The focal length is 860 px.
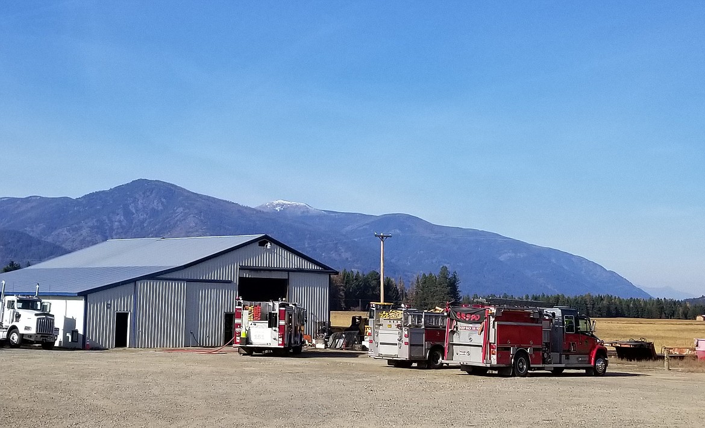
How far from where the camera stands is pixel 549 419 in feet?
56.7

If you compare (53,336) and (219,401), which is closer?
(219,401)

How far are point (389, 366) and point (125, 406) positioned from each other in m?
17.2

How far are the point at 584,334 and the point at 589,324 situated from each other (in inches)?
28.8

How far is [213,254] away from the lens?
49062 mm

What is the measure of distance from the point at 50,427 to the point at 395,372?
1696 cm

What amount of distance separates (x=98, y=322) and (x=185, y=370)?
54.6ft

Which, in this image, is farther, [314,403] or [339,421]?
[314,403]

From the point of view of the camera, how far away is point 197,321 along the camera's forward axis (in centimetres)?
4762

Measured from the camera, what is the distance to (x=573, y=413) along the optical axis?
1833 cm

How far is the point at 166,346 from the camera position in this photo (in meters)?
46.2

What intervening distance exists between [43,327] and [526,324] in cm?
2499

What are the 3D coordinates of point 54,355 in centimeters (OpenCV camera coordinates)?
(-1256, 598, 3622)

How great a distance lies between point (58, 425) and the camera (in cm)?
1534

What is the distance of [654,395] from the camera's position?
22.8m

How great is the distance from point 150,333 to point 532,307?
23.3 m

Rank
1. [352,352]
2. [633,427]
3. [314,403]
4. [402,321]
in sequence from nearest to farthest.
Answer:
[633,427], [314,403], [402,321], [352,352]

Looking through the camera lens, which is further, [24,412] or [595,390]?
[595,390]

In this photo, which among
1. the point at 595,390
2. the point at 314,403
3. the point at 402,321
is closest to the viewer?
the point at 314,403

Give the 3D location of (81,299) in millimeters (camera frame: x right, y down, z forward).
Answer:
(-13719, 4349, 43531)

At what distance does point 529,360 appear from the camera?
29234 mm

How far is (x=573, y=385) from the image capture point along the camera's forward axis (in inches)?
1024

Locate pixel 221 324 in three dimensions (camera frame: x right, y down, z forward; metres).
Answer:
(-7.40, 6.24, 48.50)
